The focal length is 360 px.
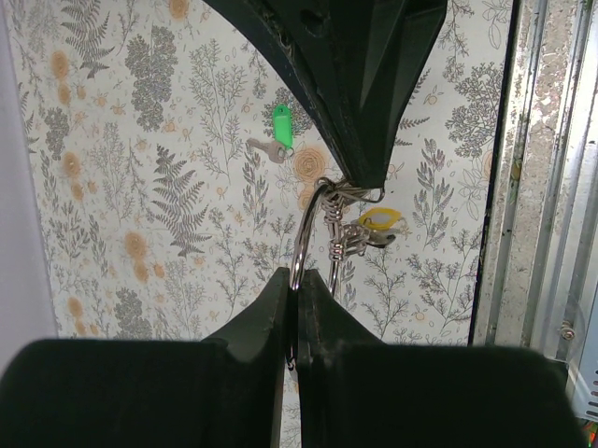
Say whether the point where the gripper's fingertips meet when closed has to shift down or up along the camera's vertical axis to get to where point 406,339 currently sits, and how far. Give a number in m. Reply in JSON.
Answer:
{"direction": "down", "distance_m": 0.103}

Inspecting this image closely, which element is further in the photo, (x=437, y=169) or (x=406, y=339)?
(x=406, y=339)

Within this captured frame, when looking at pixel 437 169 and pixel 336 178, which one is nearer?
pixel 437 169

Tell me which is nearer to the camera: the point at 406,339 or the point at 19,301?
the point at 406,339

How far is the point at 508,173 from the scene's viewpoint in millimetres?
323

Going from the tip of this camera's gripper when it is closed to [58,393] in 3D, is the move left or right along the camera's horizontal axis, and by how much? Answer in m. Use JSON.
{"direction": "left", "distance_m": 0.017}

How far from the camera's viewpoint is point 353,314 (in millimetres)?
418

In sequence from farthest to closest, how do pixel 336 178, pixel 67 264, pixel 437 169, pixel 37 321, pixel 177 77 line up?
1. pixel 37 321
2. pixel 67 264
3. pixel 177 77
4. pixel 336 178
5. pixel 437 169

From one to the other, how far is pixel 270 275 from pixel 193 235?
12.5cm

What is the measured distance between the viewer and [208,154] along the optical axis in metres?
0.455

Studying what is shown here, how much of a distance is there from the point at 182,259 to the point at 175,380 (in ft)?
1.663

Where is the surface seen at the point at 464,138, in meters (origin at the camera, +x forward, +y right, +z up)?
(0.332, 0.150, 0.083)

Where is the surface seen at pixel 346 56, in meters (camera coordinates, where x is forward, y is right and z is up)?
(0.124, 0.015, 0.059)

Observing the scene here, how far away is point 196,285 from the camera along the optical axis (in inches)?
20.12

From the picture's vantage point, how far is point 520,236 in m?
0.330

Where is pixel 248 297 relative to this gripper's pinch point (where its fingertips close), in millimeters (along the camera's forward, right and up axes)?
(328, -66, -71)

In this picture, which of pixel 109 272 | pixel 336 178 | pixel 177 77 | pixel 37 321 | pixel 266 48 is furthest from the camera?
pixel 37 321

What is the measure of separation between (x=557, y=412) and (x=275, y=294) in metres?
0.083

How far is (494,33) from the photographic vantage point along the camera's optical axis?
305 millimetres

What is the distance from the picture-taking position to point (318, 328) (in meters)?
0.083

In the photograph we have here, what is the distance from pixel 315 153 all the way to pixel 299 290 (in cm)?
29.9

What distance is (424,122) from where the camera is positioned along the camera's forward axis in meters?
0.343

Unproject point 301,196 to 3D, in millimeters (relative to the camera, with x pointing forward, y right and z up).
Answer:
(414, 0, 37)

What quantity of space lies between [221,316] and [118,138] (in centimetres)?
29.3

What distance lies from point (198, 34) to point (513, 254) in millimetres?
417

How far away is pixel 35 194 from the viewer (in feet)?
2.057

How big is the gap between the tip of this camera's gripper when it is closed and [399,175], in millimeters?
248
